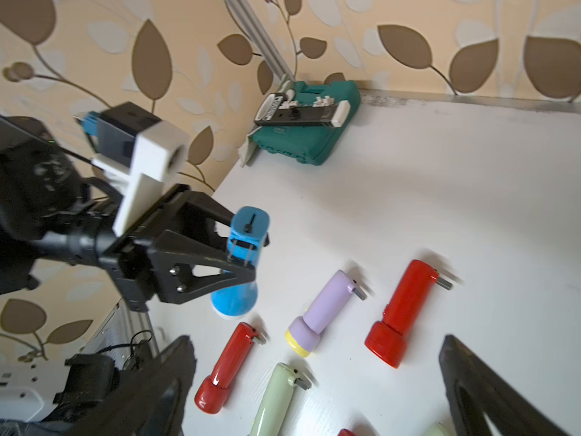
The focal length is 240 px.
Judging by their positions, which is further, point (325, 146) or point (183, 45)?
point (183, 45)

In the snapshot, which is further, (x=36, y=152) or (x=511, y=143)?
(x=511, y=143)

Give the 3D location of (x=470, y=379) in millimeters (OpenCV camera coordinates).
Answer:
(56, 47, 71)

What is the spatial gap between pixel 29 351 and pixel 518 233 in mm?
1049

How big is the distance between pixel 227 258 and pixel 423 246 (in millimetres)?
265

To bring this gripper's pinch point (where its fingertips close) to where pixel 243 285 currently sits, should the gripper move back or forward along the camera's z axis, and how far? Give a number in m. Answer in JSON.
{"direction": "forward", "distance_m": 0.153}

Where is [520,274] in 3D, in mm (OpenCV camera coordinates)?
(262, 60, 252)

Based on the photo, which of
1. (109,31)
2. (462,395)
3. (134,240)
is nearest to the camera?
(462,395)

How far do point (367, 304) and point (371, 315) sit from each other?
0.051 feet

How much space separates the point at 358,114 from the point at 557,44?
0.311 m

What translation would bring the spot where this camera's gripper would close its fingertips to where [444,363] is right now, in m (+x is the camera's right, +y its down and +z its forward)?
(0.047, 0.002, -0.009)

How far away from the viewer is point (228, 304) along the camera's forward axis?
0.253m

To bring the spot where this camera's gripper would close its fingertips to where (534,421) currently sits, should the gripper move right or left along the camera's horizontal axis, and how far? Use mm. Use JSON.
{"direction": "right", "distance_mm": 51}

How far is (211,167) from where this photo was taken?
747 millimetres

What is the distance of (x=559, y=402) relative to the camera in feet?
0.659

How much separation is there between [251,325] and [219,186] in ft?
1.343

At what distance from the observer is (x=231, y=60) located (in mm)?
675

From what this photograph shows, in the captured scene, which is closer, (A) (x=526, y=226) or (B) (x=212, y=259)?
(B) (x=212, y=259)

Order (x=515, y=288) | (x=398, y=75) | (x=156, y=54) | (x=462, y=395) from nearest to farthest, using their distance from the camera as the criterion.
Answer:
(x=462, y=395) → (x=515, y=288) → (x=398, y=75) → (x=156, y=54)

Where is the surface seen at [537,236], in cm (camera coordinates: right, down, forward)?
(28.9, 2.0, 25.7)

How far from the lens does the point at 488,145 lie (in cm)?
33.2

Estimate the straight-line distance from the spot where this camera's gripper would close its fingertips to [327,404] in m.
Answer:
0.287

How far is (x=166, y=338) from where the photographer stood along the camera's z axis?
1.880ft

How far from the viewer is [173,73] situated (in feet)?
2.011

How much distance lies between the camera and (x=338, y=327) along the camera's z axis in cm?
35.2

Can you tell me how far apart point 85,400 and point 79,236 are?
380 millimetres

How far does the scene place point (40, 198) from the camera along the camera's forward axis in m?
0.224
